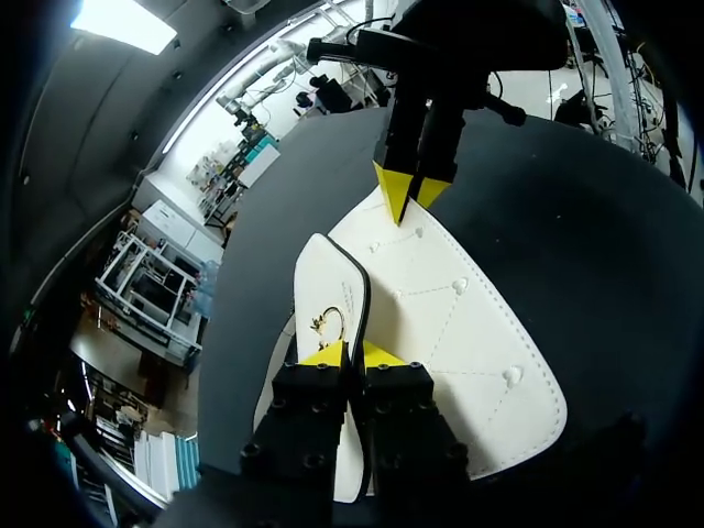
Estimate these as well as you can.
How far into the scene is the point at (488, 150), counting from the camera? (in inches) Roughly is fine. Reply in plain English.
The camera is 8 in from the point at (488, 150).

the depth at the point at (205, 311)? (in inches) Roughly is fine. Reply in plain English.
Close to 106 in.

Ranking the point at (480, 166) and the point at (501, 333) by distance from the camera, which comes out farther? Reply in plain English.
the point at (480, 166)

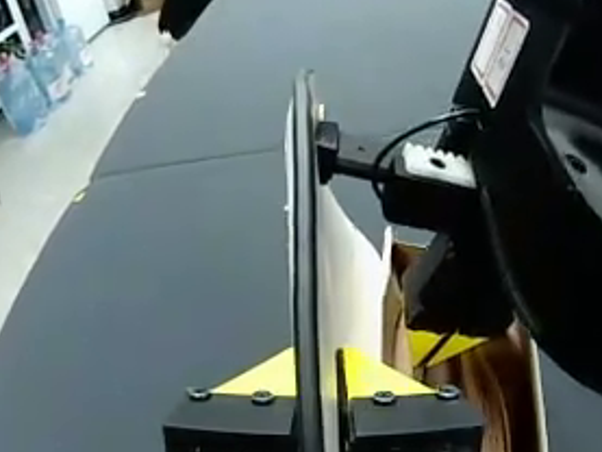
How far into the scene is the point at (435, 1), counting from the camera? (in inches) Roughly is fine. Reply in plain English.
The camera is 33 in from the point at (435, 1).

the depth at the point at (407, 1)? (in inches) Roughly is fine. Reply in plain English.
Close to 33 in.

Ranking the point at (88, 74) and the point at (198, 142) by distance from the camera, which comes out farther? Reply in plain English.
the point at (88, 74)

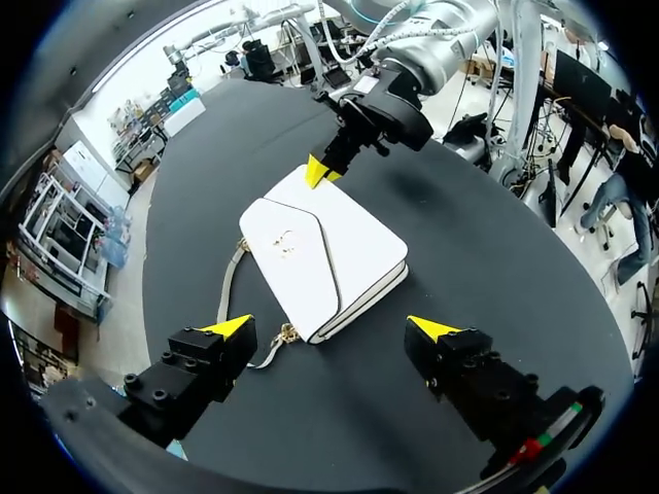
How far into the scene is the point at (220, 73), counting from the camera? (in inches) Roughly is fine. Reply in plain English.
The camera is 133 in from the point at (220, 73).

the depth at the point at (173, 90)? (in inches) Roughly is fine. Reply in plain English.
Close to 112 in.

Ranking the point at (396, 358) and the point at (155, 262) by distance from the camera, which comes out farther? Reply in plain English.
the point at (155, 262)

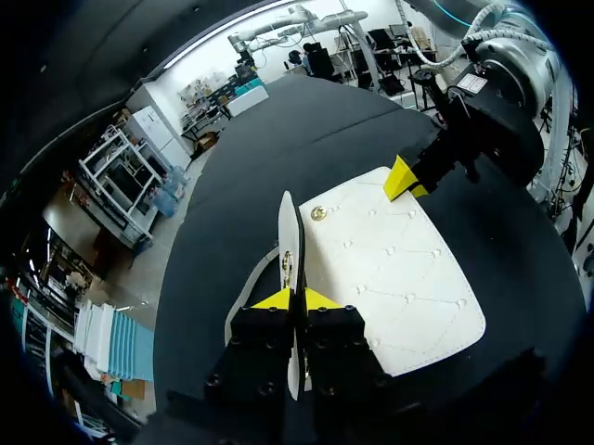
How far into the scene is the point at (221, 292), counting from the camera? (in inches) Roughly is fine. Reply in plain English.
The camera is 11 in from the point at (221, 292).

the depth at the point at (280, 155)? (in inches) Roughly is fine. Reply in plain English.
Close to 19 in.

Ranking the point at (452, 191) and the point at (132, 269) by distance from the camera, which comes out farther? Reply in plain English.
the point at (132, 269)

